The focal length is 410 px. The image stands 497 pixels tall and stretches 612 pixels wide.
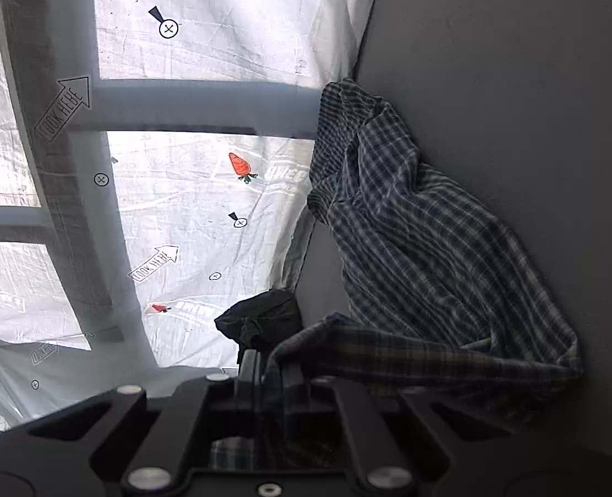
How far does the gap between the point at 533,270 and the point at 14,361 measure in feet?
4.500

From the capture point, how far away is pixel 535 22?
0.629ft

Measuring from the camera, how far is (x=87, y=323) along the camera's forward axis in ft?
3.173

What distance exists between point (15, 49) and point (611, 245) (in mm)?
682

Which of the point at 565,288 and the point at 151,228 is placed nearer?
the point at 565,288

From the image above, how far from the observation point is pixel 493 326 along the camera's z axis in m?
0.213

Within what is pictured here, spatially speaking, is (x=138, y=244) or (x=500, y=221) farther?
(x=138, y=244)

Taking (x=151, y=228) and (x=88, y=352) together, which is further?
(x=88, y=352)

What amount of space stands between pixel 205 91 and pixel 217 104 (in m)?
0.028

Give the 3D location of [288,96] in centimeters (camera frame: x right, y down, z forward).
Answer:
(-2.3, -22.3, 57.5)

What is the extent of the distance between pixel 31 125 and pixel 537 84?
67.2 centimetres

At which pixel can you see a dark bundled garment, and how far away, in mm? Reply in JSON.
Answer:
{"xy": [262, 318], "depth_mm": 834}

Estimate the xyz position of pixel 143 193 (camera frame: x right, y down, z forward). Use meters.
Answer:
(-0.284, -0.099, 0.679)

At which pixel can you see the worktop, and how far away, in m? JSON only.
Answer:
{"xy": [568, 43], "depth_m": 0.168}

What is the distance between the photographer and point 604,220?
0.156m

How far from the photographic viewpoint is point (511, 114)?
0.744 ft

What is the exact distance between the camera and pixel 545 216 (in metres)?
0.199

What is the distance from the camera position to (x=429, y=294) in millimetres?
267

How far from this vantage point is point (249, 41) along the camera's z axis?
19.78 inches
